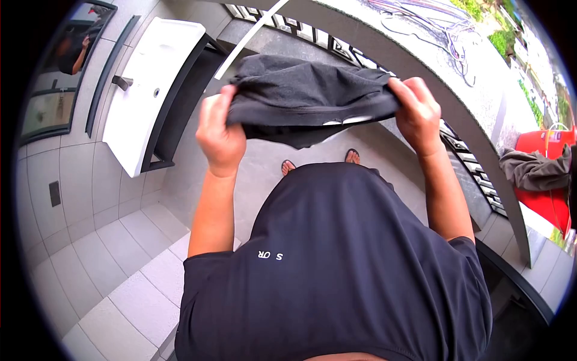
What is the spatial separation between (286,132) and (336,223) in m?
0.158

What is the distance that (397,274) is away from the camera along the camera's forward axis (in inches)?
6.19

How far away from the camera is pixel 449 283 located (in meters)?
0.125

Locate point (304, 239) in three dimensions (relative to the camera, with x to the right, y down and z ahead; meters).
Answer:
(0.006, 0.062, 0.220)

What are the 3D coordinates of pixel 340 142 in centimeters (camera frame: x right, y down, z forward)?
(29.8, -33.2, 129.0)

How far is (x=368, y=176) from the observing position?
29.1 centimetres

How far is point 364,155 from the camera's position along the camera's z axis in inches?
50.04

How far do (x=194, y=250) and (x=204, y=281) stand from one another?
0.449 ft

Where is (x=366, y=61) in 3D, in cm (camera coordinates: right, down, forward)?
(39.1, -73.3, 83.2)

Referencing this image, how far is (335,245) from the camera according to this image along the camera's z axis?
0.668 ft

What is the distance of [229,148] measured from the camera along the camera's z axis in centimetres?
26.0

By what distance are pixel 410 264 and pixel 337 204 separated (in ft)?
0.420

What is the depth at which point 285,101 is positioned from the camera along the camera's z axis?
194 millimetres

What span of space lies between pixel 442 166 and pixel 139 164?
1106 millimetres

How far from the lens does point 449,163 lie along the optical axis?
26.1 cm

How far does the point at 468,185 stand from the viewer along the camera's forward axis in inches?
38.50

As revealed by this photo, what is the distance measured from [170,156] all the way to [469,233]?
1.368 m

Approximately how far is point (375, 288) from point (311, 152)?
1192 mm
